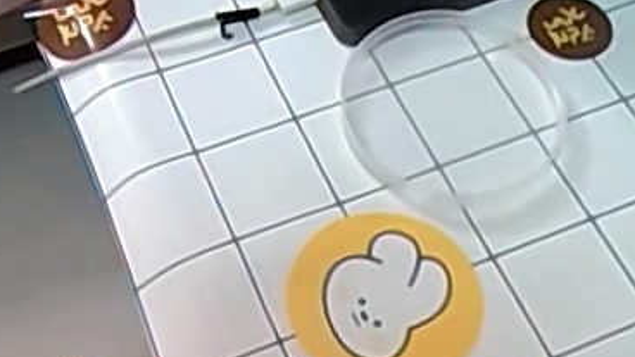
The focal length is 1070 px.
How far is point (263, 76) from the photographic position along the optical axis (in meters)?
0.50

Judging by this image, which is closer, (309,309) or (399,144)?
(309,309)

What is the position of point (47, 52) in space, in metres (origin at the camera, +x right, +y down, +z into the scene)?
(-0.132, -0.061, 0.514)

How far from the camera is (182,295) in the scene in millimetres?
449

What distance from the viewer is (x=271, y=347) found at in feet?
1.43

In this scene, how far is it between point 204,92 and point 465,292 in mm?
149

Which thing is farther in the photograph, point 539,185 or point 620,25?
point 620,25

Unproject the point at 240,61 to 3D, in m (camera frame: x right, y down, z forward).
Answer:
(-0.037, -0.056, 0.508)

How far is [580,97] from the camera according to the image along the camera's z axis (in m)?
0.51

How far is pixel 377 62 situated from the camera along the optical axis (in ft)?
1.66

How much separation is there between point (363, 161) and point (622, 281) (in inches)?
4.74

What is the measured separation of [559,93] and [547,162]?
0.04m

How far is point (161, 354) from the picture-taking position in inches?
17.32

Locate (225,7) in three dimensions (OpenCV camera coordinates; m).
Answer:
(-0.045, -0.082, 0.511)

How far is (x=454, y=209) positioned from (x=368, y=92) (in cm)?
7.3

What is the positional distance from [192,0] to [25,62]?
95.4 cm

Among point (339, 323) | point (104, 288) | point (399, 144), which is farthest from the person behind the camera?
point (104, 288)

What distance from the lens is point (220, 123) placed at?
1.597ft

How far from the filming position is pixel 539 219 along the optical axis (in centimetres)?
47.3

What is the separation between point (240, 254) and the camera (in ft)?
1.50

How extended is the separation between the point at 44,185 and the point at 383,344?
109.0cm

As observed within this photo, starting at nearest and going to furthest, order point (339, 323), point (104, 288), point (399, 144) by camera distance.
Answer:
point (339, 323) < point (399, 144) < point (104, 288)

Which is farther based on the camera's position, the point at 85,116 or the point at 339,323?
the point at 85,116
